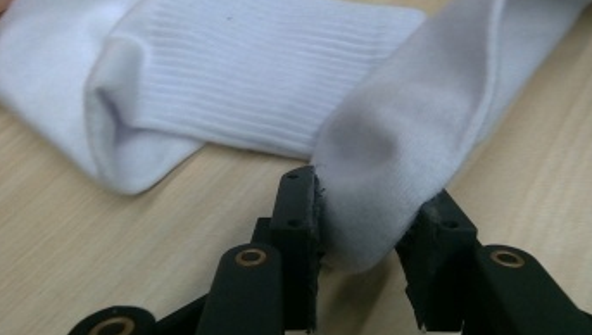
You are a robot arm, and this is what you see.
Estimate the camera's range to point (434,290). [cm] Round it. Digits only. 7
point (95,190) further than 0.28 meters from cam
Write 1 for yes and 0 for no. 0
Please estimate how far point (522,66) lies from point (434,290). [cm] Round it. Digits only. 11
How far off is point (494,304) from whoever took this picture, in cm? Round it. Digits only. 6
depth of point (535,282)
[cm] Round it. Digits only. 6
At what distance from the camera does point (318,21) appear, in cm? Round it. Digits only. 16
